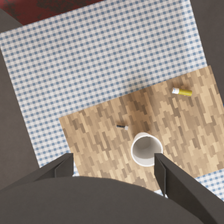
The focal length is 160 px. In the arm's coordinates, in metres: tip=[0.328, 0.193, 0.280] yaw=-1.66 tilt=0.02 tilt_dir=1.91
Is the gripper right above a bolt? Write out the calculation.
Bolt: pixel (121, 126)
Where the gripper would land: (122, 126)
Offset right in the image: about -0.003 m
Offset up in the image: about -0.001 m
Image right, in the arm's axes = (cos(yaw), sin(yaw)) = (cos(-1.66), sin(-1.66)) = (-0.089, -0.996)
Image up, in the arm's axes = (-sin(yaw), cos(yaw)) = (0.996, -0.089)
Move = offset right * image right + offset up * image up = -0.003 * (-0.089, -0.996) + (-0.001) * (0.996, -0.089) = (-0.001, 0.003) m
Goal = tip + move = (0.328, 0.193) + (-0.001, 0.003) = (0.327, 0.196) m
Length of the move = sqrt((-0.001)^2 + 0.003^2) = 0.003 m
Lined up (within 0.02 m)? 0.003 < 0.02, so yes
